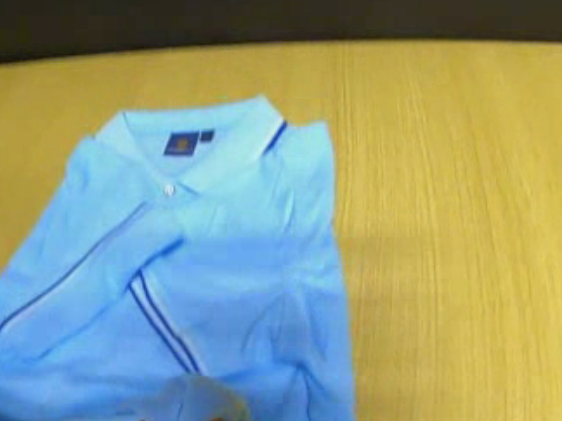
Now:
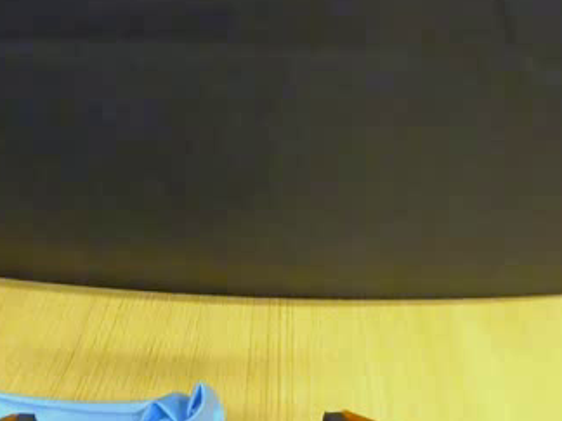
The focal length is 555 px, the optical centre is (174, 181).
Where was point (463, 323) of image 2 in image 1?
[474, 55]
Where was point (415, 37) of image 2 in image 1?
out of view
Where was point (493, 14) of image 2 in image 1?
out of view
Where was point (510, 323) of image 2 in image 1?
[510, 56]
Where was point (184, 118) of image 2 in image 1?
out of view
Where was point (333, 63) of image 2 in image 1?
out of view
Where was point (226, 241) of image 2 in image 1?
out of view
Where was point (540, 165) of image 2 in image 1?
out of view
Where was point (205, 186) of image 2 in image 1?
out of view
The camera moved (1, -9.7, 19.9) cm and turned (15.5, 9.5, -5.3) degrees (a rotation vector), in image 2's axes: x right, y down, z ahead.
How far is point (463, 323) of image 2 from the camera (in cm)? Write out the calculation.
Match in image 1: (474, 55)
Lens distortion: too large to triangulate
Depth ≈ 36.2 cm
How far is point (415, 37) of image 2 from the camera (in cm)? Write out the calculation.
Match in image 1: out of view, so can't triangulate
Depth ≈ 23.9 cm
